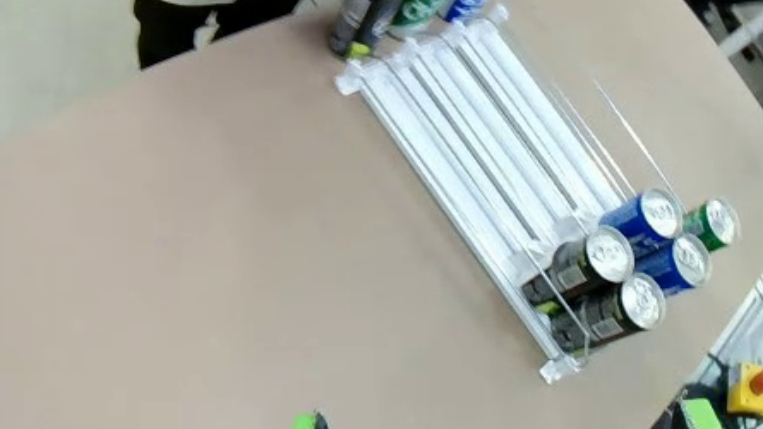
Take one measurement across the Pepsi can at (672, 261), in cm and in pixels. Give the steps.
Physical span ≈ 4.7 cm
Edges: (663, 245), (687, 289)
Span in the image = sqrt((687 - 663)^2 + (289 - 245)^2) = 50 px
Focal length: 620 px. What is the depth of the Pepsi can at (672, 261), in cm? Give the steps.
Distance = focal length * physical span / span in the image = 620 * 4.7 / 50 = 58.3 cm
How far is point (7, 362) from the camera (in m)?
0.395
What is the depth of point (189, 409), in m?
0.454
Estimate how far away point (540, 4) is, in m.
0.810
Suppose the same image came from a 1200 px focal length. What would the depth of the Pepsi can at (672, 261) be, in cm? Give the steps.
Distance = focal length * physical span / span in the image = 1200 * 4.7 / 50 = 112.8 cm
